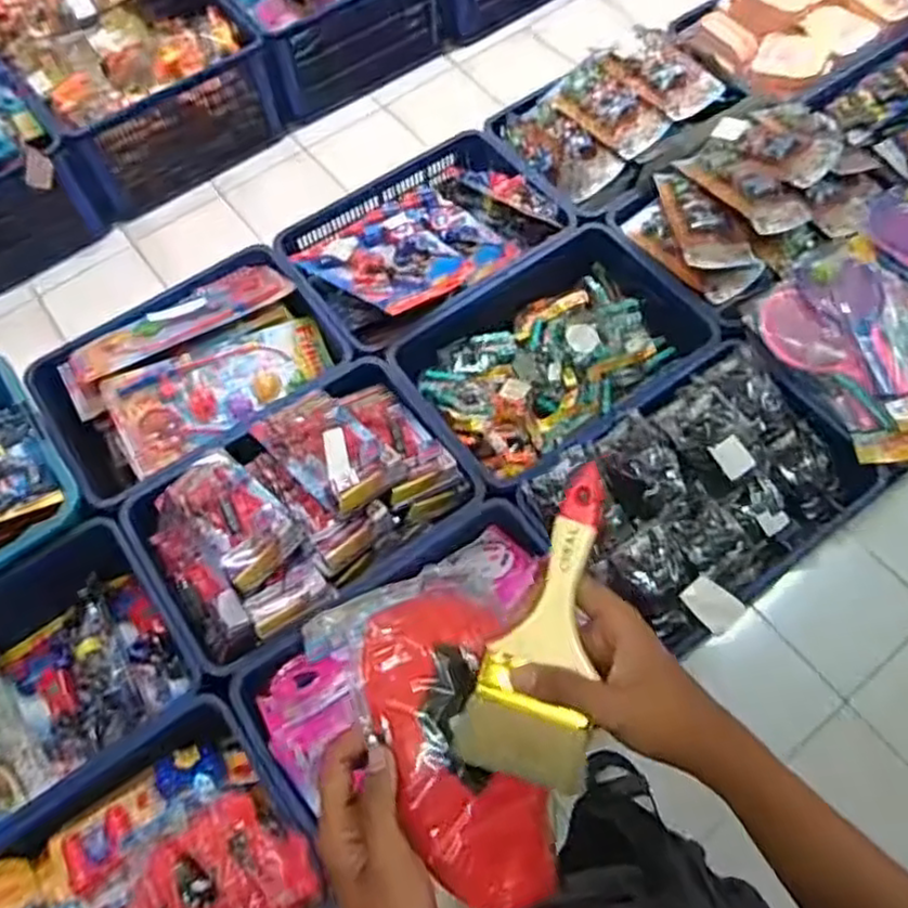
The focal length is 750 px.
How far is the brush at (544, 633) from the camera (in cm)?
46.1
